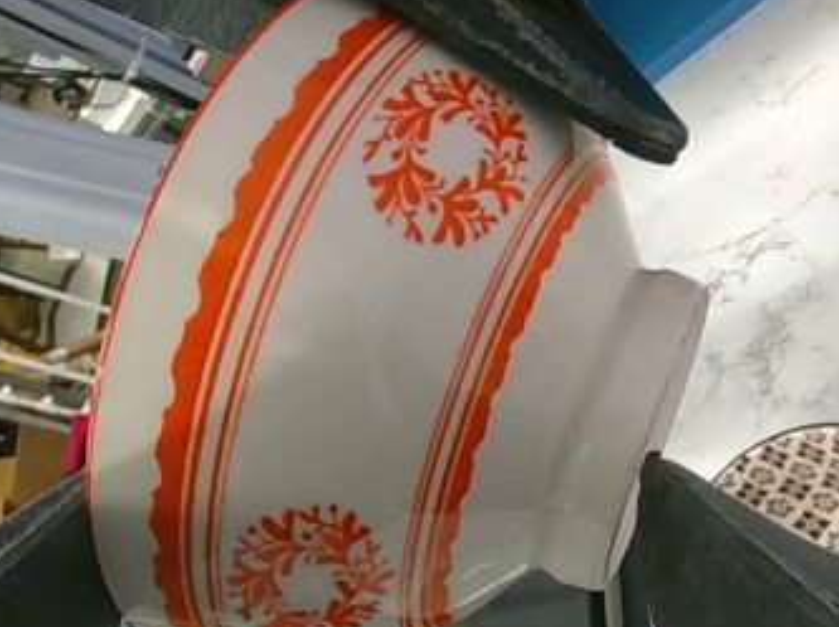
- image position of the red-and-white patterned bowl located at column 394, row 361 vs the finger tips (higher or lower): higher
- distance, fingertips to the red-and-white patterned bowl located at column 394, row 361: 4 centimeters
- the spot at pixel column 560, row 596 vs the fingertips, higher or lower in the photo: lower
